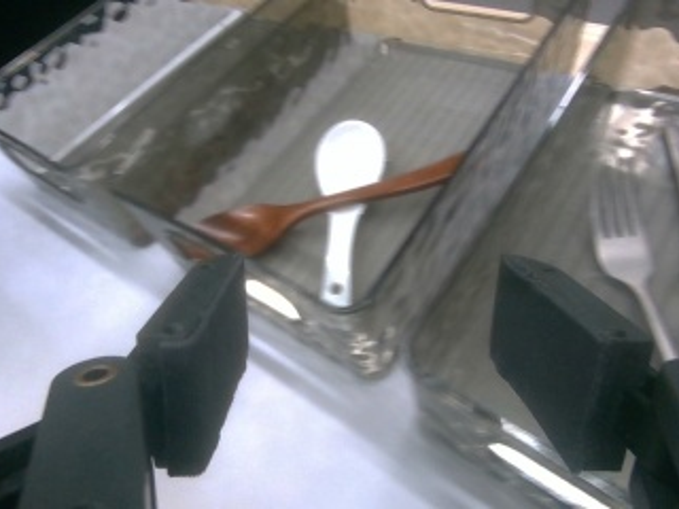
Depth reading at the brown wooden spoon at pixel [304, 213]? [cm]
Answer: ~26.9 cm
Checking: how far is the fork at pixel [629, 255] from my camera right now? [cm]
Answer: ~23.6 cm
Say which is more distant from the camera: the surface at [402, 51] or the surface at [213, 124].
Answer: The surface at [402, 51]
What's the camera's distance to the white spoon at pixel [346, 160]? [cm]
Answer: ~28.7 cm
For the log: distance between the fork at pixel [629, 255] and the brown wooden spoon at pixel [304, 213]? [cm]
Answer: ~17.2 cm
What's the range from the camera to the surface at [306, 355]? [cm]
Answer: ~23.9 cm
Give me the depth of the surface at [586, 393]. [cm]
Answer: ~7.2 cm
